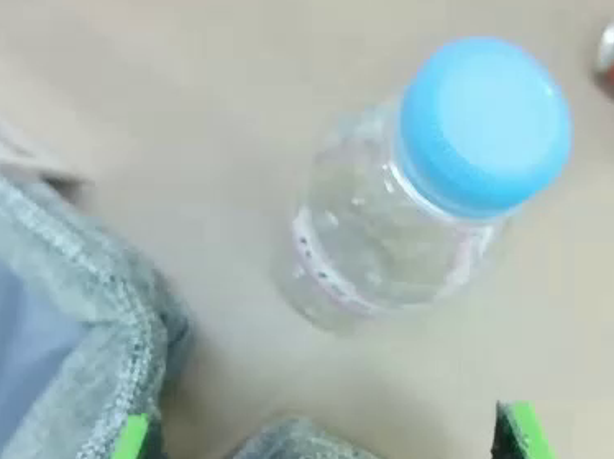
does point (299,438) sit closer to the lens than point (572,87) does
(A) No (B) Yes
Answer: B
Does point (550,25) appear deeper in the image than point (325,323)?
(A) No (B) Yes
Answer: B
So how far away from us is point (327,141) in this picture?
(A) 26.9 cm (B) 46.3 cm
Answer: A
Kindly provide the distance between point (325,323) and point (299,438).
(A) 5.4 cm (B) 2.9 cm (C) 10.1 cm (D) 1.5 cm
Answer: A
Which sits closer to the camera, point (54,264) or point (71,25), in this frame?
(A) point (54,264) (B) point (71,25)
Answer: A
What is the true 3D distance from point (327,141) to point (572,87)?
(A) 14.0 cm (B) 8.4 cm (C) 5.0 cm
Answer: A
